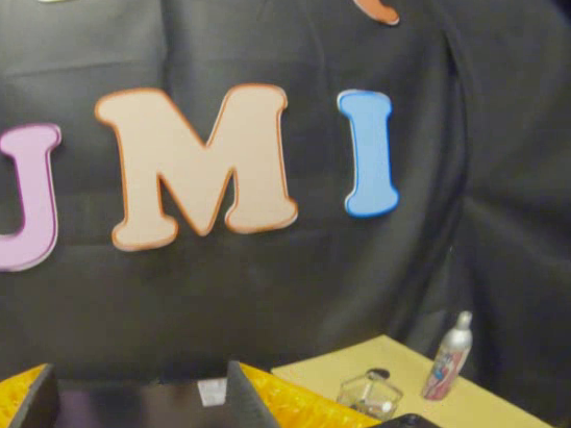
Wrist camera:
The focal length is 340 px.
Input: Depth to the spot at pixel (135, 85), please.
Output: approximately 522 millimetres
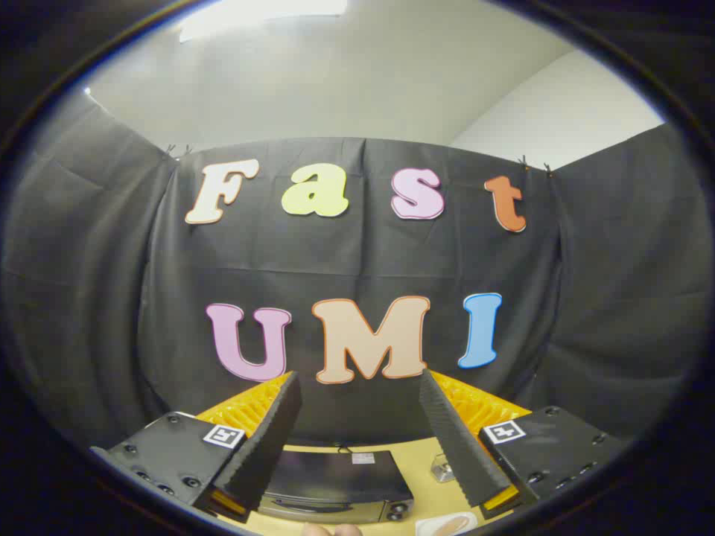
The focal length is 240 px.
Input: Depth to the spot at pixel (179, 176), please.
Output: approximately 801 millimetres
